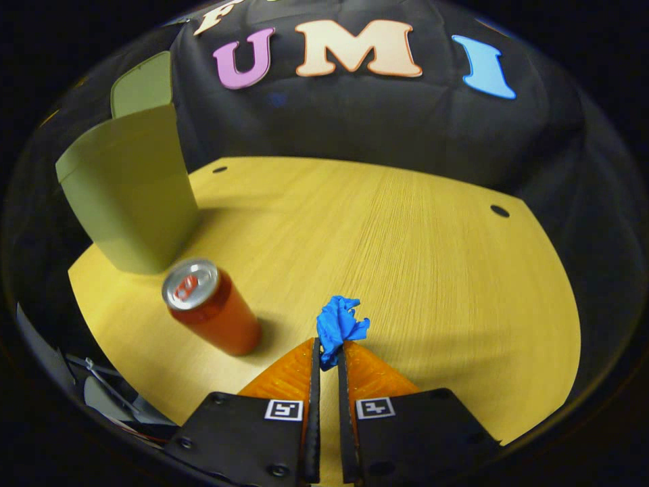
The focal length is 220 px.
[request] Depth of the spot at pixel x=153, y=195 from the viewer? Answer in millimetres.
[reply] approximately 247 mm
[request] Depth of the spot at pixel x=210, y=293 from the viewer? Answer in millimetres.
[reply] approximately 138 mm
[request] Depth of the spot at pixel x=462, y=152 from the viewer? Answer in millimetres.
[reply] approximately 484 mm
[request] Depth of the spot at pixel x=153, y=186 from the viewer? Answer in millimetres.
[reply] approximately 243 mm
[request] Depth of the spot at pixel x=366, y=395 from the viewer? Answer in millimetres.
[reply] approximately 74 mm
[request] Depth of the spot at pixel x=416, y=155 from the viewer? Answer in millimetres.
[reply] approximately 547 mm
